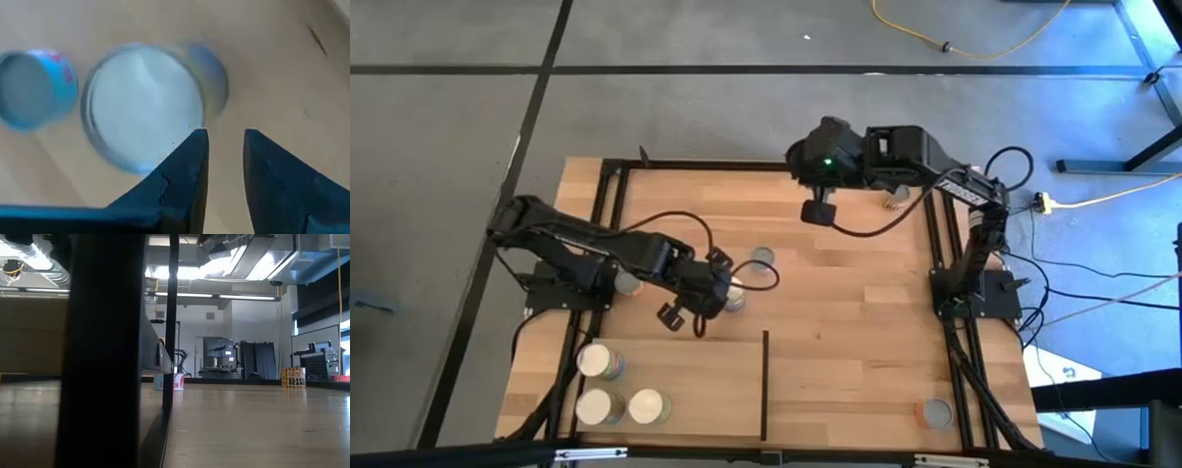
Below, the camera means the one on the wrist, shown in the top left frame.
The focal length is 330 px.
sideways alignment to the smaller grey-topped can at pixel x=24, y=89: 5.8 in left
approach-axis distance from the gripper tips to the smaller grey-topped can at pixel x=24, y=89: 6.1 in
